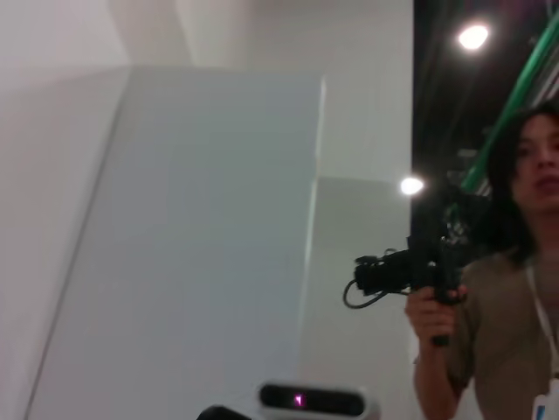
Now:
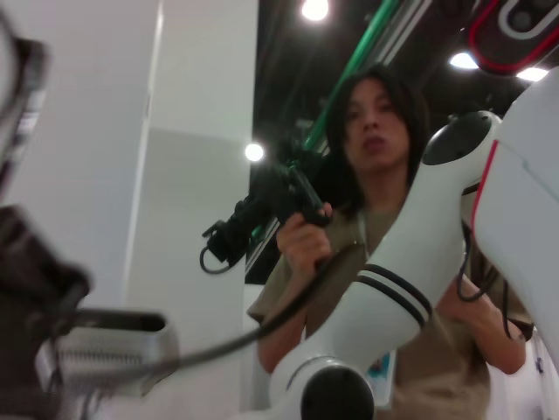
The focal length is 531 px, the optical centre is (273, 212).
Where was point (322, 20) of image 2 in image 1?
[481, 47]
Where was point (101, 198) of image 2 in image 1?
[279, 255]
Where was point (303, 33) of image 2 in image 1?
[461, 62]
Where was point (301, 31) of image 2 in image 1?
[459, 60]
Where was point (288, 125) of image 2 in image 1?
[449, 156]
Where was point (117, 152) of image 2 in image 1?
[290, 214]
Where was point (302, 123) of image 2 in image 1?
[465, 153]
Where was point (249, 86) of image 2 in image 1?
[406, 127]
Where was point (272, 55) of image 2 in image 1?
[429, 88]
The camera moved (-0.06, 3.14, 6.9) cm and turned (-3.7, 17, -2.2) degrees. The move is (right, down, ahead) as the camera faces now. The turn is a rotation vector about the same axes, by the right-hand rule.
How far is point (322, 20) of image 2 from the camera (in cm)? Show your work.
Match in image 1: (481, 47)
Lens distortion: small
With the camera's turn undone = (481, 47) rotated by (3.7, -17, 2.2) degrees = (323, 26)
Disparity in y = 26 − 20 = 6 px, too small to triangulate
Depth by eye ≈ 453.4 cm
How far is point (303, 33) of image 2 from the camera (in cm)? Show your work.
Match in image 1: (461, 62)
Lens distortion: small
With the camera's turn undone = (461, 62) rotated by (3.7, -17, 2.2) degrees = (304, 38)
Disparity in y = 38 − 33 = 5 px, too small to triangulate
Depth by eye ≈ 475.8 cm
